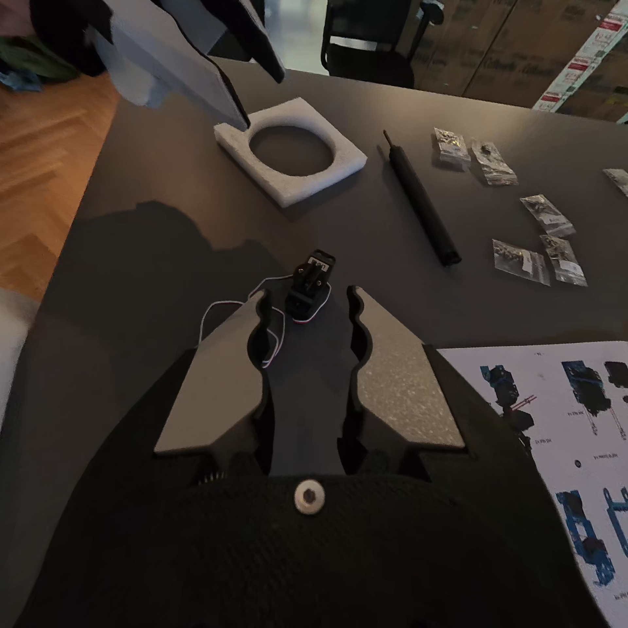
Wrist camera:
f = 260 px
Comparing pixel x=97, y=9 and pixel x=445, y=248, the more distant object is pixel x=445, y=248.
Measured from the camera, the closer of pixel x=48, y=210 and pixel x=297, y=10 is pixel x=48, y=210.
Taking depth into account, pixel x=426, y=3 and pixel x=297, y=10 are 0.8 m apart.
